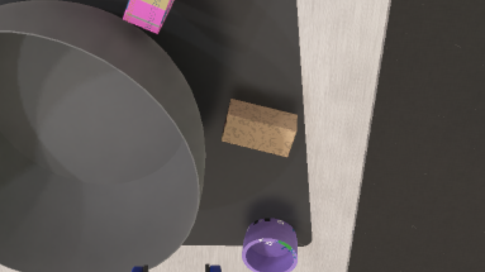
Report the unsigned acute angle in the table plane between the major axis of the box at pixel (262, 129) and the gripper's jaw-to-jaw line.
12°
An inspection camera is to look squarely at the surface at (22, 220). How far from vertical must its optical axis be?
79°
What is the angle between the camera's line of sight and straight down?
38°
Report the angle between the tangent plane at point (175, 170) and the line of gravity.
31°
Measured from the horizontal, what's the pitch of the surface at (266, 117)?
89°
